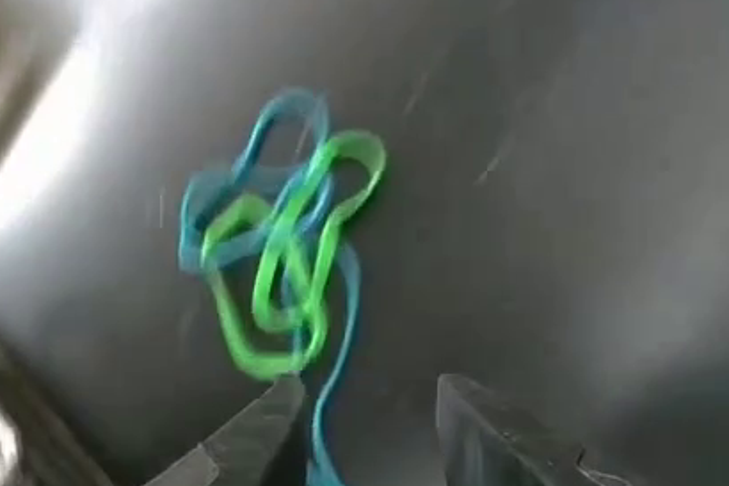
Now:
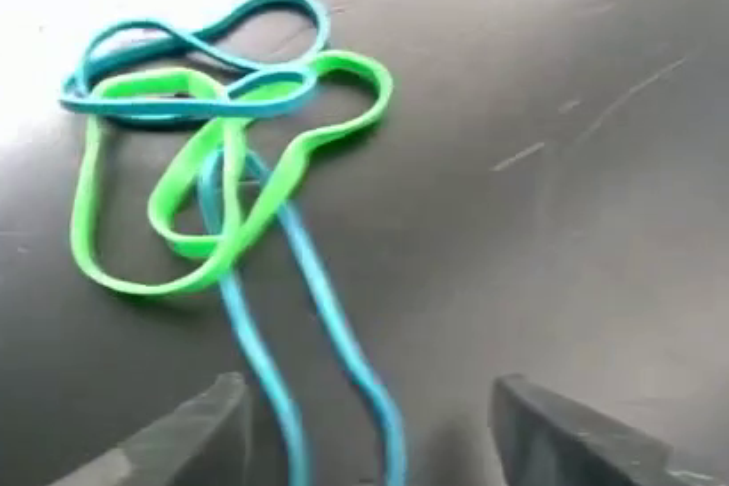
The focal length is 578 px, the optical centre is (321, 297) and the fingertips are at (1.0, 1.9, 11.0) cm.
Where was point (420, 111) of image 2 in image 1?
[411, 152]
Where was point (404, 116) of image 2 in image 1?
[402, 162]
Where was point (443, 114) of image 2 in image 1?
[427, 150]
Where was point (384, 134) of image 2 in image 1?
[392, 184]
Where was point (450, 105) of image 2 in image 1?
[428, 140]
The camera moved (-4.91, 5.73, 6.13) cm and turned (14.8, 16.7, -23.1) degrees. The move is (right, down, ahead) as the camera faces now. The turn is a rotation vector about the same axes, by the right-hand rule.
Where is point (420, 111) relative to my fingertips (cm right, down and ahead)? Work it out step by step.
Same point in image 1: (411, 152)
Lens distortion: small
Without the rotation = (411, 152) rotated by (-14.8, -16.7, 23.1) degrees = (263, 314)
Shift in y = 314 - 111 = 203 px
Pixels from centre = 314 - 297 = 17 px
Depth = (focal length * move down - pixels from centre * move ahead) / shift = (578 * 5.73 - 17 * 6.13) / 203 = (3311.94 - 104.21) / 203 = 3207.73 / 203 = 15.8 cm
Right of the camera = (x - centre x) * depth / focal length = (420 - 321) * 15.8 / 578 = 2.7 cm
Down from the camera = (y - centre y) * depth / focal length = (111 - 297) * 15.8 / 578 = -5.1 cm
Offset = (right, down, depth) - fingertips = (2.7, -5.1, 15.8) - (1.0, 1.9, 11.0) = (1.7, -7.0, 4.8) cm
Is that point where the fingertips would close? no
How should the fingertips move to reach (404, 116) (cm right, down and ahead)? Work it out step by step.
Same point in image 1: (402, 162)
Lens distortion: small
Without the rotation = (402, 162) rotated by (-14.8, -16.7, 23.1) degrees = (252, 319)
Shift in y = 319 - 116 = 203 px
Pixels from centre = 319 - 297 = 22 px
Depth = (focal length * move down - pixels from centre * move ahead) / shift = (578 * 5.73 - 22 * 6.13) / 203 = (3311.94 - 134.86) / 203 = 3177.08 / 203 = 15.7 cm
Right of the camera = (x - centre x) * depth / focal length = (404 - 321) * 15.7 / 578 = 2.3 cm
Down from the camera = (y - centre y) * depth / focal length = (116 - 297) * 15.7 / 578 = -4.9 cm
Offset = (right, down, depth) - fingertips = (2.3, -4.9, 15.7) - (1.0, 1.9, 11.0) = (1.3, -6.8, 4.7) cm
Is that point where the fingertips would close? no
